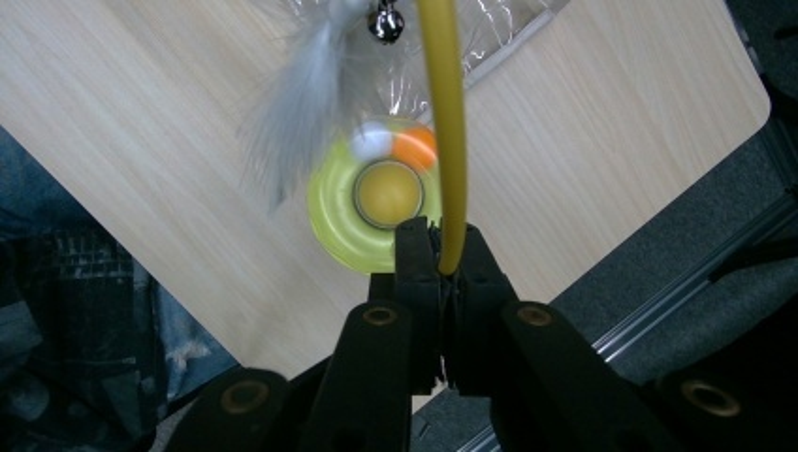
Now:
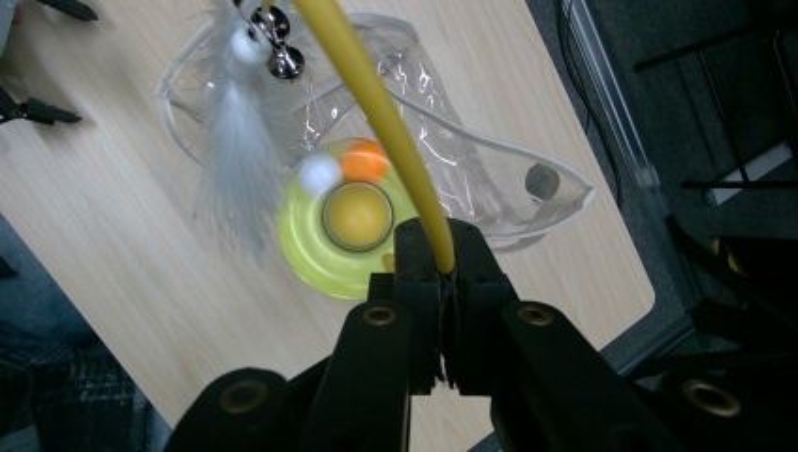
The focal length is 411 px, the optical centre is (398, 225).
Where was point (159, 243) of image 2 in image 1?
[120, 80]
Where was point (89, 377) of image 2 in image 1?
[80, 253]
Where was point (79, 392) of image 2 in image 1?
[73, 269]
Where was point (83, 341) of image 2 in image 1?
[76, 221]
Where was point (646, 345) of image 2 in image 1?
[736, 235]
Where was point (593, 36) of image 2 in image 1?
out of view
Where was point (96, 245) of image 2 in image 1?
[46, 88]
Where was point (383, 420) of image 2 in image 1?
on the gripper
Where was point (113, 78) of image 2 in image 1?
out of view
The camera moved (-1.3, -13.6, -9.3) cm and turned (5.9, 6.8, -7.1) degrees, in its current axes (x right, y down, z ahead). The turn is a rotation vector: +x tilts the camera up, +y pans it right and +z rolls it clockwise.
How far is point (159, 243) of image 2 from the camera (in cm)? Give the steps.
Match in image 1: (120, 80)
Lens distortion: small
With the camera's turn undone = (120, 80) rotated by (-5.9, -6.8, 7.1) degrees = (74, 78)
Shift in y = 78 − 243 = -165 px
Pixels from centre = 78 − 225 = -147 px
Depth = (focal length × move down − pixels from centre × move ahead) ÷ shift = (411 × (-13.6) − (-147) × (-9.3)) ÷ (-165) = (-5589.6 − 1367.1) ÷ (-165) = -6956.7 ÷ (-165) = 42.2 cm
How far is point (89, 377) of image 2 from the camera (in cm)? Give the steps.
Match in image 1: (80, 253)
Lens distortion: small
With the camera's turn undone = (80, 253) rotated by (-5.9, -6.8, 7.1) degrees = (-13, 254)
Shift in y = 254 − 377 = -123 px
Pixels from centre = 254 − 225 = 29 px
Depth = (focal length × move down − pixels from centre × move ahead) ÷ shift = (411 × (-13.6) − 29 × (-9.3)) ÷ (-123) = (-5589.6 − (-269.7)) ÷ (-123) = -5319.9 ÷ (-123) = 43.3 cm
